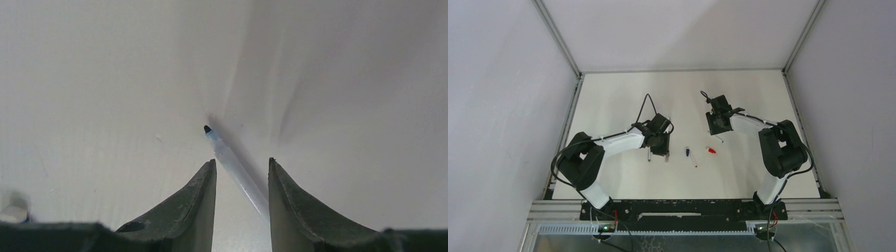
The TCP must translate sideways to align with the thin white pen located at (237, 169), by 0.3 centimetres to the left.
In the gripper's forward direction, the gap from the tips to the thin white pen located at (237, 169) measures 0.9 centimetres.
